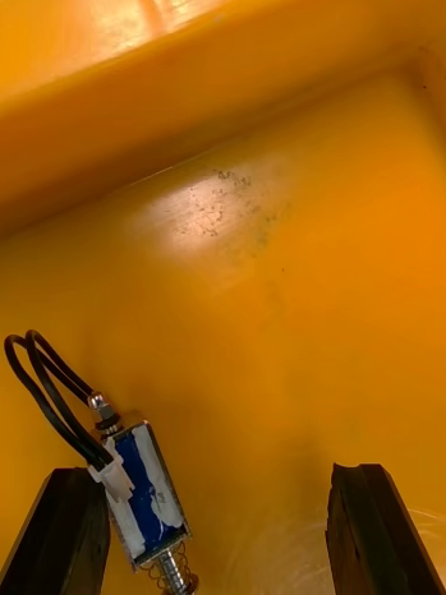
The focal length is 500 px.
### How far is the surface at [260, 361] to the surface at [208, 444]?
(A) 22.0 cm
(B) 10.7 cm
(C) 5.2 cm
(D) 2.5 cm
D

### dist the surface at [130, 178] to the surface at [138, 36]?
(A) 4.0 cm
(B) 6.1 cm
(C) 2.6 cm
B

### Can you tell how far the surface at [260, 361] is from the camera?
(A) 13.6 cm
(B) 28.8 cm
(C) 60.7 cm
(D) 6.5 cm
A

### closer one? the surface at [130, 178] / the surface at [138, 36]
(A) the surface at [138, 36]
(B) the surface at [130, 178]
A

### Please tell me the depth of the surface at [378, 15] as seen from the camera.
(A) 1.4 cm
(B) 8.9 cm
(C) 4.8 cm
(D) 2.6 cm
B

